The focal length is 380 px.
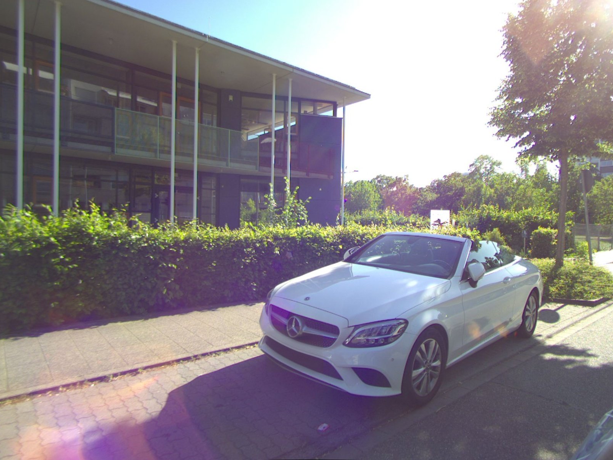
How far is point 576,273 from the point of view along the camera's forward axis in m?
8.16

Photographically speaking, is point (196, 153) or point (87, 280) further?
point (196, 153)

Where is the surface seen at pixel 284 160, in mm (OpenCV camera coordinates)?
(-898, -2767, 15641)

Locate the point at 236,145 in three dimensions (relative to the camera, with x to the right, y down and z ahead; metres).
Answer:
(-3.00, -3.53, 16.44)

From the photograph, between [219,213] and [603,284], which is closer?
[603,284]

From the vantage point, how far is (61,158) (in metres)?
12.5

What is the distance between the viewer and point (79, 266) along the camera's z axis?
5097mm

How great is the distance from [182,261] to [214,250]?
57cm

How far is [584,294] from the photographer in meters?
7.56

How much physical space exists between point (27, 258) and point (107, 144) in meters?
7.81

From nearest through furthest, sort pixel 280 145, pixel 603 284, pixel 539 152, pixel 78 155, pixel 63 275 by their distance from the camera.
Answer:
pixel 63 275
pixel 603 284
pixel 539 152
pixel 78 155
pixel 280 145

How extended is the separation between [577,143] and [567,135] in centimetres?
35

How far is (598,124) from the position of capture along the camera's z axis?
7.21 m

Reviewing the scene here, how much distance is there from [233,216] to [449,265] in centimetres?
1335

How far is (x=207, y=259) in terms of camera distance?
6244 millimetres

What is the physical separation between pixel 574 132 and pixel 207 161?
35.6 ft

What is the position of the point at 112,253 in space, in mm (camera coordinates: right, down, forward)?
(-2704, 318, 5341)

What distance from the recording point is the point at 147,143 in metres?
12.2

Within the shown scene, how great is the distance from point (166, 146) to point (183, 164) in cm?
149

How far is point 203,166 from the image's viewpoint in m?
14.6

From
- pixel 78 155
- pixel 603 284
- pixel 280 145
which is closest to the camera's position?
pixel 603 284

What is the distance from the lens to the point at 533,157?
900 centimetres

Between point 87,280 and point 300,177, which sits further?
point 300,177
